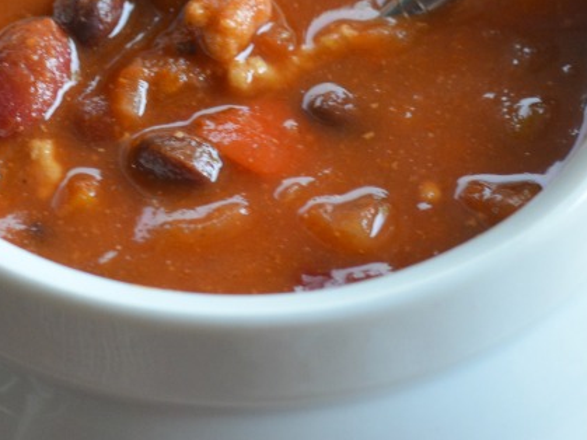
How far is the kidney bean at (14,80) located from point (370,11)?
It comes to 4.9 cm.
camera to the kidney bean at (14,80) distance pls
It's 34.4 cm away.
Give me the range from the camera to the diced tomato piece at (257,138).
Around 33.9 cm.
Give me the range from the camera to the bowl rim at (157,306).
Roughly 30.9 cm from the viewpoint.
